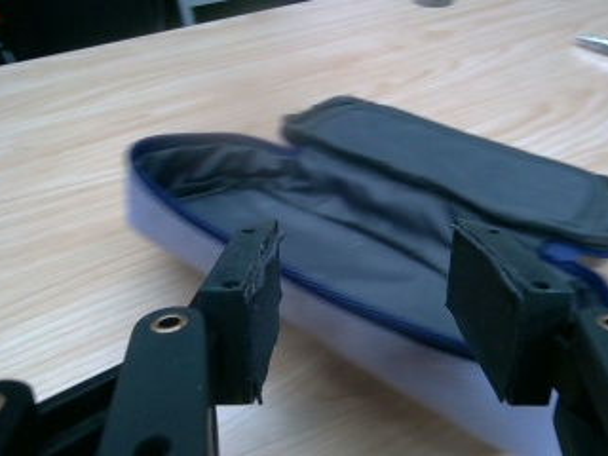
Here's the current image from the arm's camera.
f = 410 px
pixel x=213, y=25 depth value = 19.4 in
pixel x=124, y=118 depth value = 14.0 in
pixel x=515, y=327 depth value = 2.8 in
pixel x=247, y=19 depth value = 19.5 in
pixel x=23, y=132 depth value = 13.8 in
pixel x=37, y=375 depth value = 7.9 in
